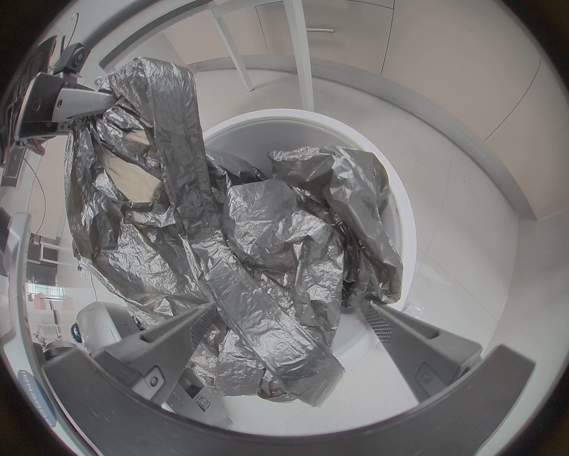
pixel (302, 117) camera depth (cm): 11.8
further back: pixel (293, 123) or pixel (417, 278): pixel (417, 278)
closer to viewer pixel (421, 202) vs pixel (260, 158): pixel (260, 158)
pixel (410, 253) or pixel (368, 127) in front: pixel (410, 253)
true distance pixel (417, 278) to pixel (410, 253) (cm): 30.3
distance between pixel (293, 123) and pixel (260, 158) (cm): 5.7
